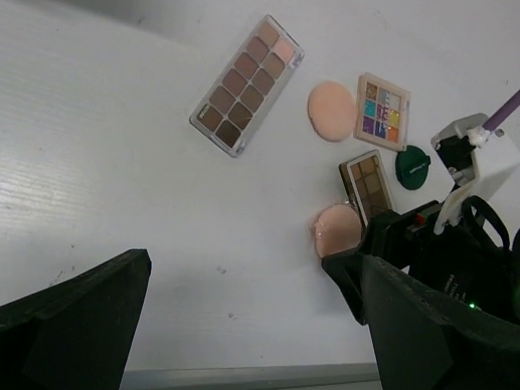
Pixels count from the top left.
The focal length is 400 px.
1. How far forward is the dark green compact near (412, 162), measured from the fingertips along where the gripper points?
25.7 centimetres forward.
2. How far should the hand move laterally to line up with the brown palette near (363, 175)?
My estimate is 10.4 centimetres right.
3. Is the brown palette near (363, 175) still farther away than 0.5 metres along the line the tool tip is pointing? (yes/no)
no
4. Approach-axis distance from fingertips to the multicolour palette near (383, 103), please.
Still 29.4 centimetres.
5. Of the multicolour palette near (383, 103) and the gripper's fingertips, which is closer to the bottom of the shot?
The gripper's fingertips are nearer the bottom of the shot than the multicolour palette near (383, 103).
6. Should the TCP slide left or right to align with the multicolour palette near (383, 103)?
Easy: right.
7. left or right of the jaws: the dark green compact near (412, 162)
Confirmed: right.
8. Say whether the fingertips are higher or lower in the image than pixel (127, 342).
In the image, the fingertips appear higher than pixel (127, 342).
